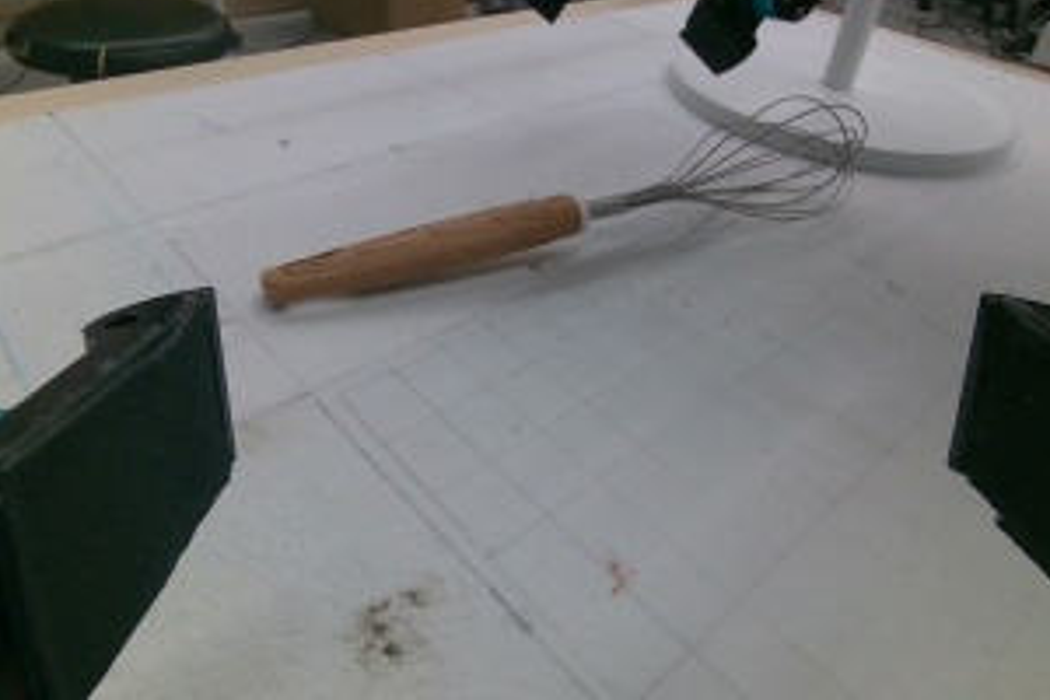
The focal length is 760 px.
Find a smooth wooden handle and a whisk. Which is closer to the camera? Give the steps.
Smooth wooden handle: at (407, 253), depth ~ 27.1 cm
Whisk: at (768, 166), depth ~ 40.0 cm
Depths: 27.1 < 40.0
Closer: smooth wooden handle
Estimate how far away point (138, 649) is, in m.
0.162
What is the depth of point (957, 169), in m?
0.410
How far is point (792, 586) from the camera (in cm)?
18.9
